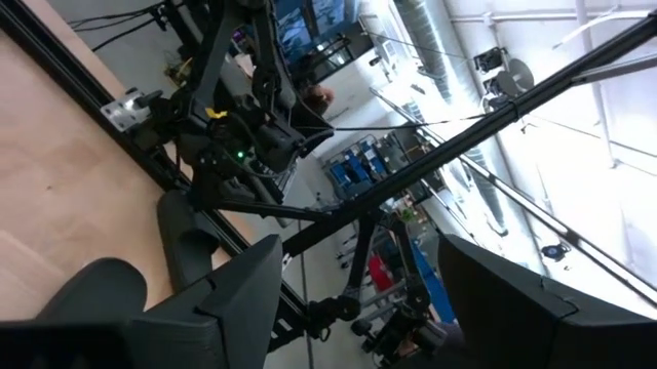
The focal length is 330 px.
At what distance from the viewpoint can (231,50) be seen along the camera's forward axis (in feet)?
3.477

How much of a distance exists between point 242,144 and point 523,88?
2.253 meters

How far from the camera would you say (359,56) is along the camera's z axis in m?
4.907

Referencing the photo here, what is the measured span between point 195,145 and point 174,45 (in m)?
3.586

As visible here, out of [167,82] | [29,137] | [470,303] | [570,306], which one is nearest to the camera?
[570,306]

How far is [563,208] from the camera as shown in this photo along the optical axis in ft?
12.555

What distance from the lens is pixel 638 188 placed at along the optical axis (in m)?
2.749

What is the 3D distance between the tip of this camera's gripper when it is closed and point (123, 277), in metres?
0.367

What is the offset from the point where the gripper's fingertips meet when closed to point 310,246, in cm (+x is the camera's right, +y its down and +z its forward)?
(-5.6, 11.1, 63.1)

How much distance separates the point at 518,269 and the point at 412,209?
4.983 m

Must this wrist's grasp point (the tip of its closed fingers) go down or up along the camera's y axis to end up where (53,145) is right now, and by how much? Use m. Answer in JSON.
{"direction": "up", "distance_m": 0.079}

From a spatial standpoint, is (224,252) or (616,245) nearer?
(224,252)

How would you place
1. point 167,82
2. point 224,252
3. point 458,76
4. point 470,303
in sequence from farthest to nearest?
point 458,76
point 167,82
point 224,252
point 470,303

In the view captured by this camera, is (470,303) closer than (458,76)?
Yes

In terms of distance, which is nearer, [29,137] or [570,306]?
[570,306]

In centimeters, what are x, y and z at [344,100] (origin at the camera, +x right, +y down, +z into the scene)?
(20.2, -131.8, 504.2)

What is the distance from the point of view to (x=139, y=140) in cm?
60.1

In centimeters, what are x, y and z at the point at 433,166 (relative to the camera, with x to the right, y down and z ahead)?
(21.5, -4.5, 69.8)

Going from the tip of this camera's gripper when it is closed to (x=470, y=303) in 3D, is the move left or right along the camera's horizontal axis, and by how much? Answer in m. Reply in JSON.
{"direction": "right", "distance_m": 0.027}

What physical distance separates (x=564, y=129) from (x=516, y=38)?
98.9cm

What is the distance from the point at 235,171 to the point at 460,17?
4.048 meters

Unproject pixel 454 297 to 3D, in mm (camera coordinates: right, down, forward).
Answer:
(36, 32, 96)

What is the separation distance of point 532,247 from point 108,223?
5.254 meters

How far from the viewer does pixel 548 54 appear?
2.891 meters

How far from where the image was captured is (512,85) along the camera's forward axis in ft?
7.422

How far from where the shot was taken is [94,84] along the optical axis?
58.6cm

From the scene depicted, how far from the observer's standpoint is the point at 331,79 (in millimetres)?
5031
